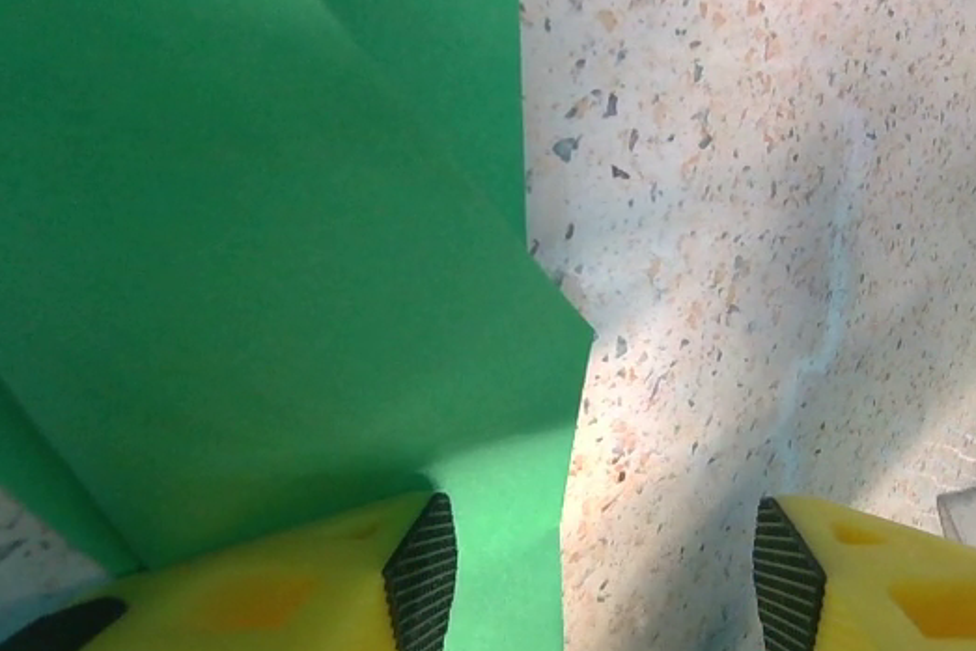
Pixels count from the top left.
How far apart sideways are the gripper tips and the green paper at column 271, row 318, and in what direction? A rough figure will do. left by 32 mm
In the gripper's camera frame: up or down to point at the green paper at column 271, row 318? up
